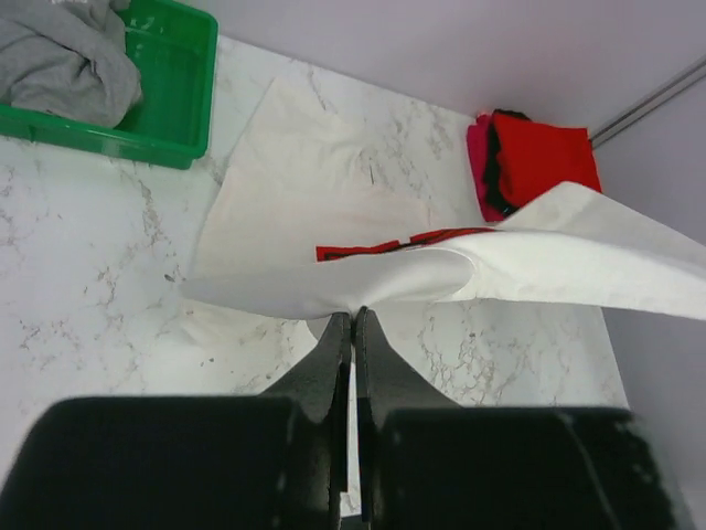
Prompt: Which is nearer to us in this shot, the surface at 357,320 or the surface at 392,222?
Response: The surface at 357,320

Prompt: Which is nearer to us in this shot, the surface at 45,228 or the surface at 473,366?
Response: The surface at 45,228

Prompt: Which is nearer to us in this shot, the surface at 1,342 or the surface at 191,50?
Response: The surface at 1,342

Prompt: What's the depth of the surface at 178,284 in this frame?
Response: 51.9cm

